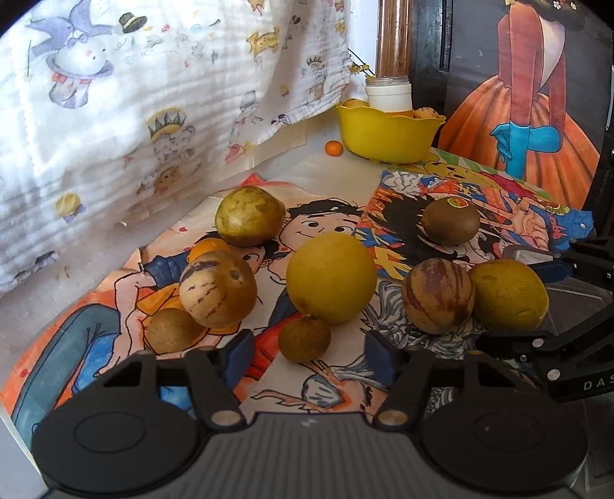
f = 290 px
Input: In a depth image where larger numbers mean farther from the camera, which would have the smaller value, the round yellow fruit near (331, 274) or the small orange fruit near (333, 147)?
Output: the round yellow fruit
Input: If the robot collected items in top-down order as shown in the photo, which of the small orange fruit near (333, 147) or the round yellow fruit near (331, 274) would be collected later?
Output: the round yellow fruit
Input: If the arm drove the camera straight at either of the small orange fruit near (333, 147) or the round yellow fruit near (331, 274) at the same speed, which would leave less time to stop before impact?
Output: the round yellow fruit
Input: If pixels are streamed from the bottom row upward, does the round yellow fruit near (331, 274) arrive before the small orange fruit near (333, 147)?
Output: yes
